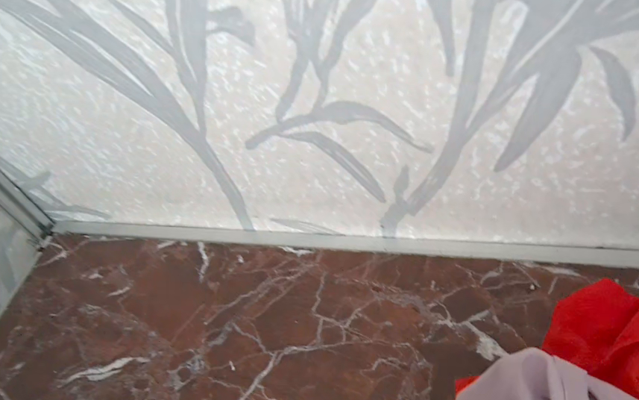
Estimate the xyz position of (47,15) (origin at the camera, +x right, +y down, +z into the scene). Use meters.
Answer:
(-0.274, -0.172, 0.541)

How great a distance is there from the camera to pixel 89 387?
60.4cm

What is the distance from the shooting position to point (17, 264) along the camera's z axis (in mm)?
844

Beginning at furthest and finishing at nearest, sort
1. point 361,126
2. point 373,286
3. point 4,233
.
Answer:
point 4,233, point 373,286, point 361,126

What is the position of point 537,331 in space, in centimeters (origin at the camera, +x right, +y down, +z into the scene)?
(21.7, 12.3, 48.2)

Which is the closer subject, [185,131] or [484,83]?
[484,83]

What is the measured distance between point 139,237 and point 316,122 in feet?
1.170

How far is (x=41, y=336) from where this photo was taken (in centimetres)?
68.1

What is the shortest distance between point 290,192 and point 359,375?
232mm

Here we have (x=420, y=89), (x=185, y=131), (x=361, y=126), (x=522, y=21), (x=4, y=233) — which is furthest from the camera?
(x=4, y=233)

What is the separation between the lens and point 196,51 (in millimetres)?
521

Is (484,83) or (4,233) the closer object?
(484,83)

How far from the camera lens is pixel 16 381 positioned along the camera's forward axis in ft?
2.110

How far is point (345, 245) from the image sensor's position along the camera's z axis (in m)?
0.629

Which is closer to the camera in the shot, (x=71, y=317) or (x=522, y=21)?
(x=522, y=21)

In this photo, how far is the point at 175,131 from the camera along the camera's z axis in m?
0.619

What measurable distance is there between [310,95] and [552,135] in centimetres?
23.5

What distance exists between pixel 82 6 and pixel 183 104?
0.126 m

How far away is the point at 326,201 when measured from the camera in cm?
62.7

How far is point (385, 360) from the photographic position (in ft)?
1.678

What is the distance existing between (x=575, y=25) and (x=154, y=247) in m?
0.578

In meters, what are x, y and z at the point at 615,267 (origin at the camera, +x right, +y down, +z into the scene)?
(0.306, 0.066, 0.502)

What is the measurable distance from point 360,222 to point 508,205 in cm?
18.1
